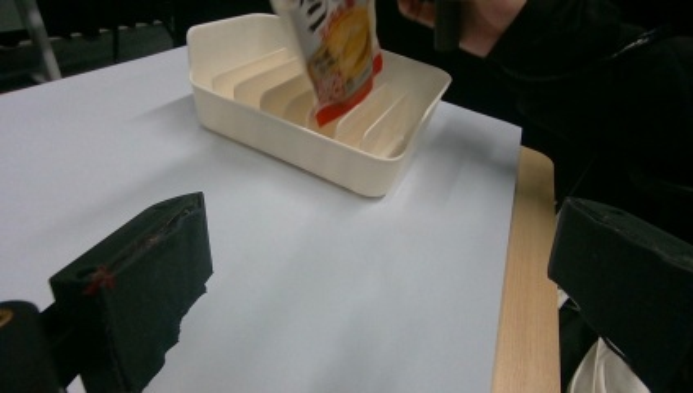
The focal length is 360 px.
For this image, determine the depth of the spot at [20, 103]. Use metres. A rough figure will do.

0.35 metres.

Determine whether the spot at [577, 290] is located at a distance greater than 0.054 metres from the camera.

Yes.

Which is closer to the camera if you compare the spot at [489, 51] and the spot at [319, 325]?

The spot at [319, 325].

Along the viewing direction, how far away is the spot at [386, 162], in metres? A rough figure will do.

0.29 metres.

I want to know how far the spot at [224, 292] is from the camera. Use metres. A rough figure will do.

0.23 metres.

